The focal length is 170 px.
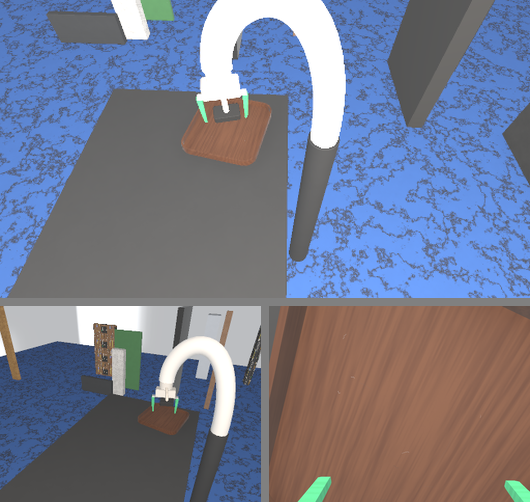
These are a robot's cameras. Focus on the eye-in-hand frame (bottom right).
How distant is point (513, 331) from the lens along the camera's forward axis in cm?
11.0

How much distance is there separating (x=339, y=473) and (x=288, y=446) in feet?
0.159

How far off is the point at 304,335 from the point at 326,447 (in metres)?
0.087

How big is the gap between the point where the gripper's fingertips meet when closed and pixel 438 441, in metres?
0.038

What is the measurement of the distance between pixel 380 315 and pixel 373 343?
18 millimetres

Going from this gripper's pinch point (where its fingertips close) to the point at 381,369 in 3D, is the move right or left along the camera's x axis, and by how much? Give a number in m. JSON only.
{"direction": "left", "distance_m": 0.024}

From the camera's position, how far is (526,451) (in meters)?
0.132

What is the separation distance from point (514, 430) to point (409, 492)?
0.099 meters

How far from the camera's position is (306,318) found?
11.6 centimetres

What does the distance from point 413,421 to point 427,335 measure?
0.202ft

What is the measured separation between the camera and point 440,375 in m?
0.120

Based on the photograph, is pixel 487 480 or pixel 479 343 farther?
pixel 487 480

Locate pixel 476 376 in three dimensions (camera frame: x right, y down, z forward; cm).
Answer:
(5.4, -1.9, 11.9)

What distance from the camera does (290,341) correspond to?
11.2 cm

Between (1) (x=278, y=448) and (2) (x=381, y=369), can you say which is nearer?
(2) (x=381, y=369)

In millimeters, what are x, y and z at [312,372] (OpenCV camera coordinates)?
(-64, -23, 125)

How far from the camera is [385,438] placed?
0.136 metres

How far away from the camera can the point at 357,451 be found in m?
0.141

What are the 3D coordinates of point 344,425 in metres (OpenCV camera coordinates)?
(-0.043, 0.017, 0.135)

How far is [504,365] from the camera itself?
4.58 inches

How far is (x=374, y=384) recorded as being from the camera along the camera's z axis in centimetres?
12.5

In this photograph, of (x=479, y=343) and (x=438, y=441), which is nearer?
(x=479, y=343)

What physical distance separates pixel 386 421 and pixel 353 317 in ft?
0.250

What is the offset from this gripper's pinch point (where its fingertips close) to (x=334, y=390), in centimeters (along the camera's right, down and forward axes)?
(-6.0, -5.8, 2.1)
